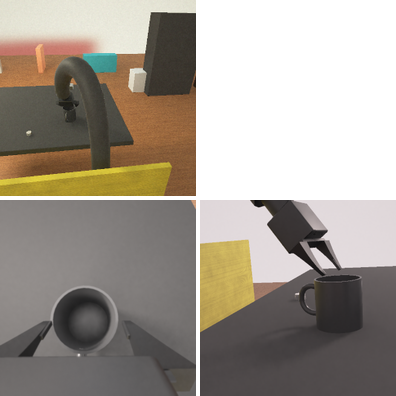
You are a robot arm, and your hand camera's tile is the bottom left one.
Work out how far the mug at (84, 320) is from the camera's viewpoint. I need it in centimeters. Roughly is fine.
It's roughly 20 cm from the lens.

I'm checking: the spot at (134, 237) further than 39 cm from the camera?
No

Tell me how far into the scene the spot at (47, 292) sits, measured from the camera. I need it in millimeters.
Its depth is about 217 mm.

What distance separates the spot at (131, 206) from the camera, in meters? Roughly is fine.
I'd estimate 0.29 m.

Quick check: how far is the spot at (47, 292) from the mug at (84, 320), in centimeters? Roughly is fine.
Around 9 cm, point to point.

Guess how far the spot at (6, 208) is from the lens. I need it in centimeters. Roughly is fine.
It's roughly 27 cm from the lens.

